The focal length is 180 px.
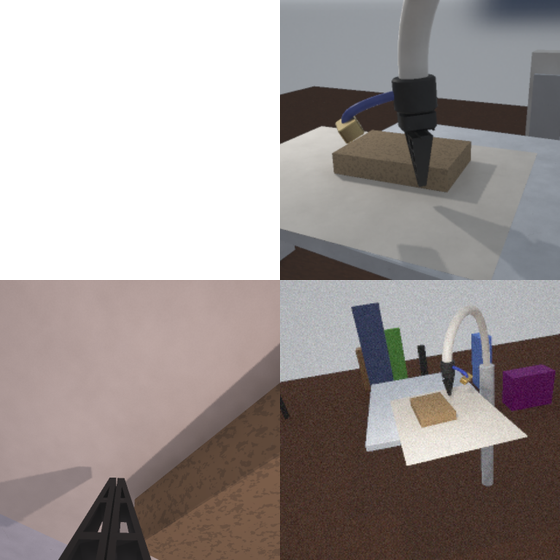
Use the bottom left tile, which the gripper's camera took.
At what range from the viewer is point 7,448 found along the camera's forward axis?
14.7 centimetres

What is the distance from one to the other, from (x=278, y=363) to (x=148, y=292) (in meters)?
0.088

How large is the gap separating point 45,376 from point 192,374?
0.315 ft

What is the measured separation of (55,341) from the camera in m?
0.108

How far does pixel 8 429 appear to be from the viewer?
0.138m

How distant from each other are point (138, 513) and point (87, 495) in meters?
0.052

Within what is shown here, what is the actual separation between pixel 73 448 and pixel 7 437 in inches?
2.14

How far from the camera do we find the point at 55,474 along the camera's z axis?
0.160m

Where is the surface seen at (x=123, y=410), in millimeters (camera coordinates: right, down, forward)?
(-12, -7, 129)

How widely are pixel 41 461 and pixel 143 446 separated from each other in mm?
89

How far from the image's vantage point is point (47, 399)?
0.413 ft

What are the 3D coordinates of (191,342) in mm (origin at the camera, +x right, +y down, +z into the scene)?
(30, -46, 108)

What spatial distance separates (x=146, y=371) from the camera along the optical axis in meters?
0.116

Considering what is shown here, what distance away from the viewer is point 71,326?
0.104m

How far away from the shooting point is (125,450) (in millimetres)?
146

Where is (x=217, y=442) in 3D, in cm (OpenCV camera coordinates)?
(5.4, 1.6, 13.0)

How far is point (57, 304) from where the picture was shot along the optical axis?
99 millimetres
